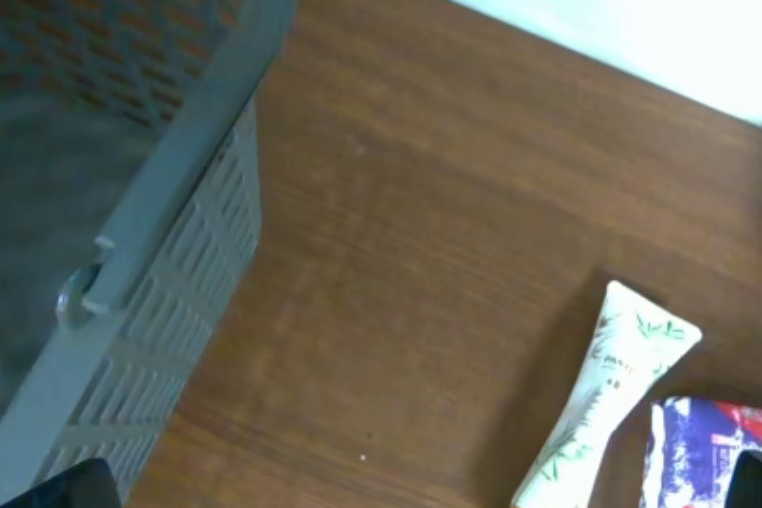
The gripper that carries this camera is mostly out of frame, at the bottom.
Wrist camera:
Cam view up-or-down from the tool axis for the grey basket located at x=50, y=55	up
left or right from the jaws to the grey basket	left
remaining TCP advance to the grey basket	360 mm
